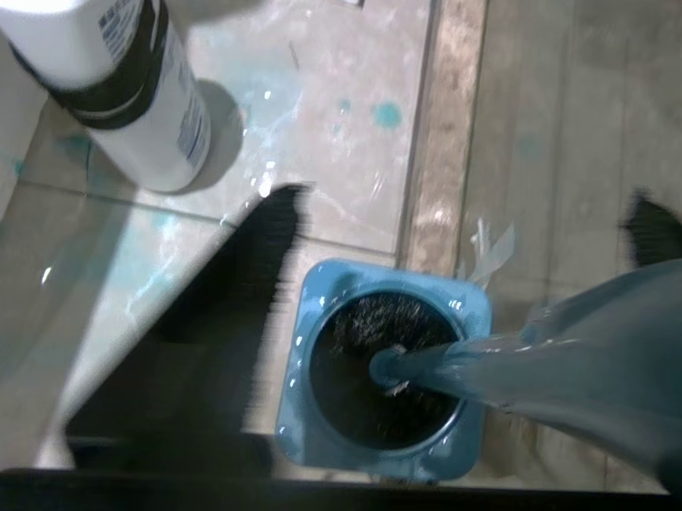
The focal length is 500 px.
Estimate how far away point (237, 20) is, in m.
0.482
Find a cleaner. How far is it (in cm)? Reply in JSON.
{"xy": [72, 1], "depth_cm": 21.7}
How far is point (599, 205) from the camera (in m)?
0.447
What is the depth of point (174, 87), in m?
0.333
